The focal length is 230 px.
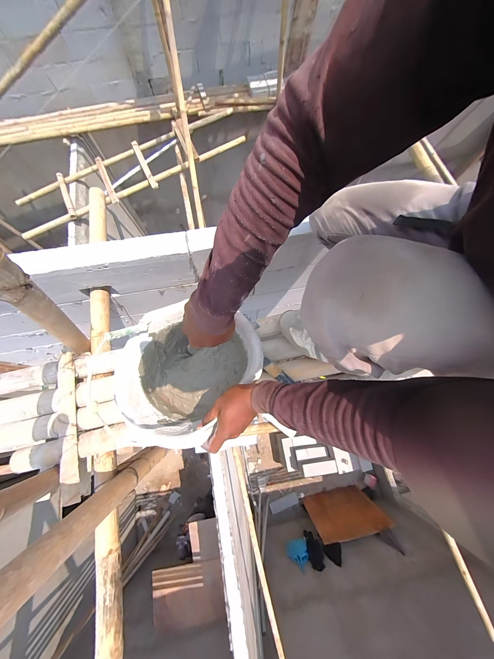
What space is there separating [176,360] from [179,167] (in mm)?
2358

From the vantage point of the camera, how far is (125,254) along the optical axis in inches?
25.98

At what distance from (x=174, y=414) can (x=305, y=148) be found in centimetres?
52.5

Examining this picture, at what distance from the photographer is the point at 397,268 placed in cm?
21.1

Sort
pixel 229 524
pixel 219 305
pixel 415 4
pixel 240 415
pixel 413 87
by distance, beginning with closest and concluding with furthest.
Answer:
1. pixel 415 4
2. pixel 413 87
3. pixel 219 305
4. pixel 240 415
5. pixel 229 524

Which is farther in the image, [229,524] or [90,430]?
[229,524]

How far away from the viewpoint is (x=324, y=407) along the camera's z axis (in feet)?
1.029

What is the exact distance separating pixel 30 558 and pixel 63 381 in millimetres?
392

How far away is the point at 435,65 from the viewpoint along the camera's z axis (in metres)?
0.169

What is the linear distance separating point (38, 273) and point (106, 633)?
0.914 metres

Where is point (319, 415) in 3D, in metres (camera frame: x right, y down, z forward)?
(0.099, 0.117, 0.315)

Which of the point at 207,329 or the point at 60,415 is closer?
the point at 207,329

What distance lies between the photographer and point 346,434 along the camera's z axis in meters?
0.283

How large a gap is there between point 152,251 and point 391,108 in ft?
2.021

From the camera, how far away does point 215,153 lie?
227.6 centimetres

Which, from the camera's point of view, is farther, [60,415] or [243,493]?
[243,493]

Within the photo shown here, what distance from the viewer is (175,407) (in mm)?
564

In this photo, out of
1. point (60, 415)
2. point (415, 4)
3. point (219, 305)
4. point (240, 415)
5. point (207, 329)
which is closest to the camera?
point (415, 4)

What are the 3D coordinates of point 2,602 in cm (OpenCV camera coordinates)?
(-30.0, 33.5, 28.3)

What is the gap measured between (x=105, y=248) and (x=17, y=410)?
0.501 metres

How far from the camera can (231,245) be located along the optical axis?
28.2 cm

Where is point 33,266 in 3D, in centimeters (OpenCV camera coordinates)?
(-58.7, -17.3, 63.3)

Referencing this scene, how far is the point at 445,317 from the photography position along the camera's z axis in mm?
219
